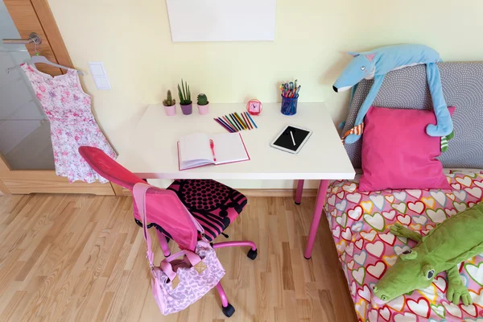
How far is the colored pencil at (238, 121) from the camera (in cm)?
140.7
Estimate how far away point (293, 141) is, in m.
1.27
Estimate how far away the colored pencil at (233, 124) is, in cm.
140.3
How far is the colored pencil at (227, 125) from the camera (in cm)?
138.4
